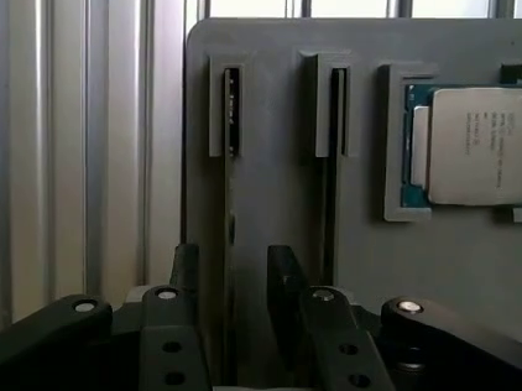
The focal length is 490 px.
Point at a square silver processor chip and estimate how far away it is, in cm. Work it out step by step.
Pixel: (483, 149)
Opposite edges: (483, 88), (483, 204)
Apparent size = 204 − 88 = 116 px
Physical size ≈ 4.2 cm
Depth = focal length × physical size / apparent size = 490 × 4.2 / 116 = 17.7 cm
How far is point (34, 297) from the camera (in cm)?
20.4
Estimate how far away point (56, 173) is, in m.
0.200
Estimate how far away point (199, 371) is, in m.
0.079
